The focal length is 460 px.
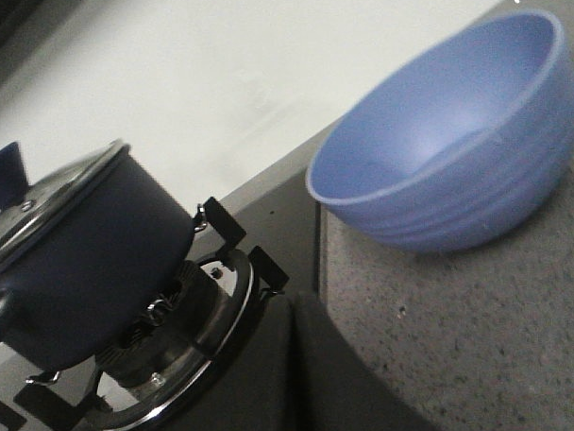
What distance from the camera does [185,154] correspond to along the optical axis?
2.068 feet

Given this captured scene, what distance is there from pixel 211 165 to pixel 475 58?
0.422 metres

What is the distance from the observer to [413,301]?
0.251 meters

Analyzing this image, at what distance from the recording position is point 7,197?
0.330 meters

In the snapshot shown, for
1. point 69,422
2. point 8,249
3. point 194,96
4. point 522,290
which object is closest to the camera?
point 522,290

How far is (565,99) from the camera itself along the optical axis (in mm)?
189

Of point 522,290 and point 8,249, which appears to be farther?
point 8,249

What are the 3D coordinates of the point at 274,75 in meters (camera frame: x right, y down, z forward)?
(-0.016, -0.173, 0.568)

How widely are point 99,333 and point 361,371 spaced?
0.265 metres

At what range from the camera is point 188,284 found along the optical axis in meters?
0.366

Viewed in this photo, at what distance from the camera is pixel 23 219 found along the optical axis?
0.950ft

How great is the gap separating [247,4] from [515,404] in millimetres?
490

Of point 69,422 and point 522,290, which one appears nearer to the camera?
point 522,290

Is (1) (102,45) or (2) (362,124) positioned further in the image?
(1) (102,45)

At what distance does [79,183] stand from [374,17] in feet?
1.273

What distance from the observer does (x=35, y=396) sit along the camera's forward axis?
348 millimetres

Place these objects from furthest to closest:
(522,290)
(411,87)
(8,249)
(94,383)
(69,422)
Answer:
(94,383) > (69,422) > (411,87) > (8,249) > (522,290)

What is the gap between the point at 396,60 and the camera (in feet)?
1.798

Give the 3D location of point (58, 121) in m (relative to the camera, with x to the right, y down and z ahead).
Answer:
(-0.301, -0.124, 0.617)

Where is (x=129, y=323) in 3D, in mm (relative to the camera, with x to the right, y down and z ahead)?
(-104, 71, 312)

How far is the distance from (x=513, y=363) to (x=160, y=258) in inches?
8.87

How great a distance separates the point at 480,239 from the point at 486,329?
4.2 centimetres

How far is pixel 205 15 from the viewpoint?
21.18 inches
